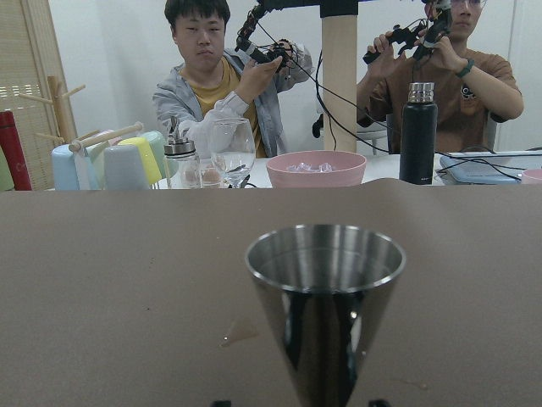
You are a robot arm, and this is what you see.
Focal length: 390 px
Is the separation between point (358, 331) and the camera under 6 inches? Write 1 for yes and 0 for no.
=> 1
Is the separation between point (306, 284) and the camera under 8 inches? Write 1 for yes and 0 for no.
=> 1
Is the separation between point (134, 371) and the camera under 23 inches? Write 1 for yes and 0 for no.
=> 1
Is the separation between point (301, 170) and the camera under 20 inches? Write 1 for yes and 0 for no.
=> 0
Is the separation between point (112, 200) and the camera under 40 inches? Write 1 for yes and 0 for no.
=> 1
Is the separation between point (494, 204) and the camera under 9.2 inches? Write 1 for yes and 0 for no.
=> 0
